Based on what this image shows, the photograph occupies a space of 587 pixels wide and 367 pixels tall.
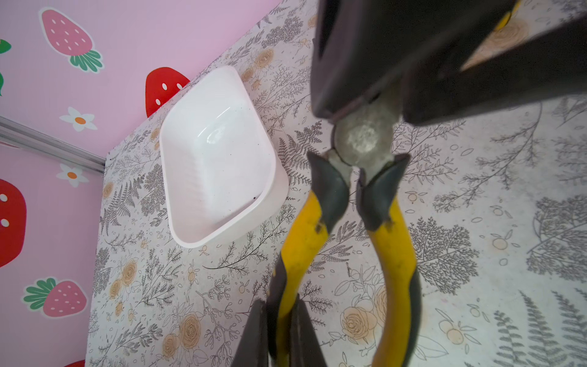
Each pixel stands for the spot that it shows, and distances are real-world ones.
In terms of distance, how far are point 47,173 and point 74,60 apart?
0.882 ft

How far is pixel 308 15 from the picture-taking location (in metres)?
0.345

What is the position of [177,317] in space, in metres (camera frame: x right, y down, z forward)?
(-0.153, 0.167, 0.288)

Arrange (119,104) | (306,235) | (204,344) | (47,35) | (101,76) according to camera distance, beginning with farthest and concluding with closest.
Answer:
(119,104) > (101,76) > (47,35) > (204,344) > (306,235)

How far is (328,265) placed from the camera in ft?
0.718

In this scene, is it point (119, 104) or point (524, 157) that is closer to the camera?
point (524, 157)

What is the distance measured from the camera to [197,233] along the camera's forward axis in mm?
274

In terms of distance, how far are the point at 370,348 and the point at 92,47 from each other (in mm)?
633

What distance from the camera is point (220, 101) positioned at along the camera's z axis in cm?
34.3

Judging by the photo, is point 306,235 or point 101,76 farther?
point 101,76

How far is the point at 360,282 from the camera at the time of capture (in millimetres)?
201

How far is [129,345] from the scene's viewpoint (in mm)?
313

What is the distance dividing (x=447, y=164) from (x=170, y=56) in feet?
1.749

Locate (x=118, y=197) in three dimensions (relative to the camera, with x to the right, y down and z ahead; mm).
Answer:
(-371, 14, 452)

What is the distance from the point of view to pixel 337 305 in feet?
0.669

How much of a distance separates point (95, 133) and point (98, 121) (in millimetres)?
35

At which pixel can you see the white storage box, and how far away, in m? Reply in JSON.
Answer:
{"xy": [215, 158], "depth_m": 0.342}

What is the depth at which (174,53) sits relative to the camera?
0.438 metres
